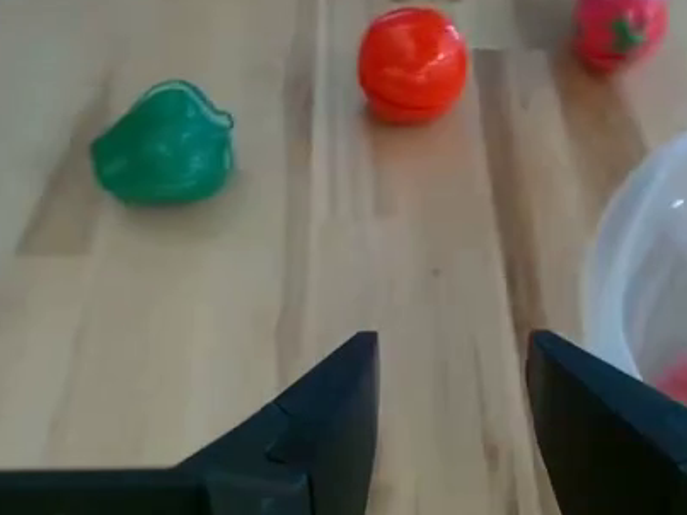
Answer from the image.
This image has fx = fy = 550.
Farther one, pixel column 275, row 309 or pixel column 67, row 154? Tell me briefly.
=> pixel column 67, row 154
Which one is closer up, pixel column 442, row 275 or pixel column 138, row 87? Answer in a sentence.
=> I'd say pixel column 442, row 275.
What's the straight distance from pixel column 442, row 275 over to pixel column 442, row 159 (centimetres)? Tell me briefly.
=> Roughly 6.6 cm in a straight line.
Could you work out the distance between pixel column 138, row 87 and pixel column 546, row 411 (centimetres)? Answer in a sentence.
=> It comes to 28.3 cm.
